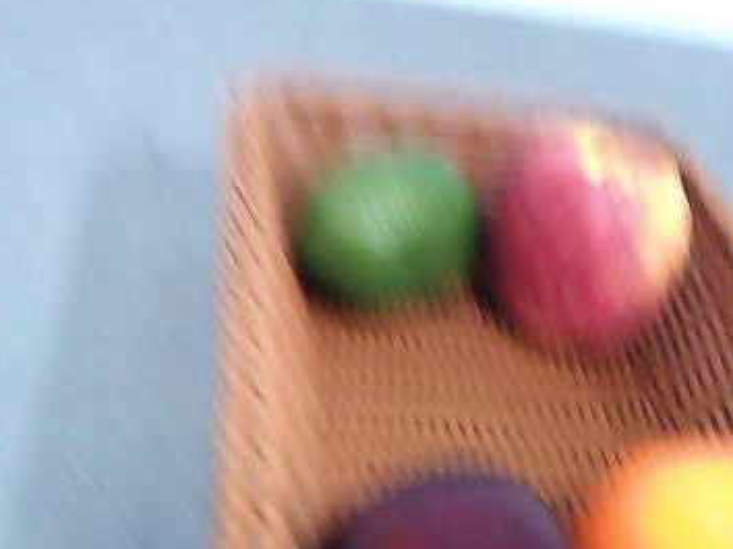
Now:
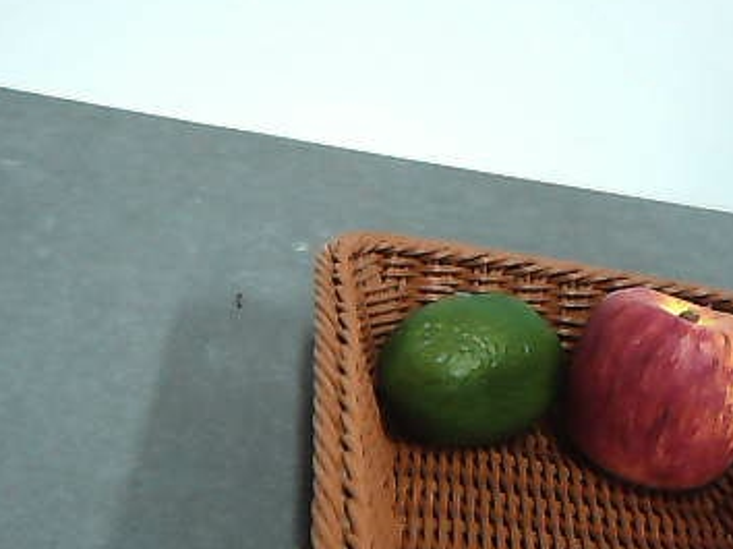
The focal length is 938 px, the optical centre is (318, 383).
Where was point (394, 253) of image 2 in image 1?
[311, 115]
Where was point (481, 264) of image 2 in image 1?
[401, 115]
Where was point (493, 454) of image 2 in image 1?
[414, 325]
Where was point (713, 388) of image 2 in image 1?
[627, 250]
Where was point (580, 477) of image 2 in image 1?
[500, 343]
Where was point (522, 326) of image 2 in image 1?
[440, 191]
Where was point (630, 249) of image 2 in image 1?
[563, 75]
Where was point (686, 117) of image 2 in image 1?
out of view
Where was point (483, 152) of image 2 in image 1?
out of view
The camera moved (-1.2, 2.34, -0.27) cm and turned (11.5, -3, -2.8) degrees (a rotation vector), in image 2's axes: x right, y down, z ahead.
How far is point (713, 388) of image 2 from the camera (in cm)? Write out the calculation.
Match in image 1: (627, 250)
Lens distortion: small
Without the rotation = (627, 250) rotated by (-11.5, 3, 2.8) degrees = (682, 455)
Shift in y = 455 - 388 = 67 px
Pixels from centre = 455 - 383 = 72 px
Depth = (focal length · move down - pixels from centre · move ahead) / shift = (938 · 2.34 - 72 · (-0.27)) / 67 = (2194.92 - (-19.44)) / 67 = 2214.36 / 67 = 33.1 cm
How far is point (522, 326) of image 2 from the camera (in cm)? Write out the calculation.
Match in image 1: (440, 191)
Lens distortion: small
Without the rotation = (440, 191) rotated by (-11.5, 3, 2.8) degrees = (492, 388)
Shift in y = 388 - 326 = 62 px
Pixels from centre = 388 - 383 = 5 px
Depth = (focal length · move down - pixels from centre · move ahead) / shift = (938 · 2.34 - 5 · (-0.27)) / 62 = (2194.92 - (-1.35)) / 62 = 2196.27 / 62 = 35.4 cm
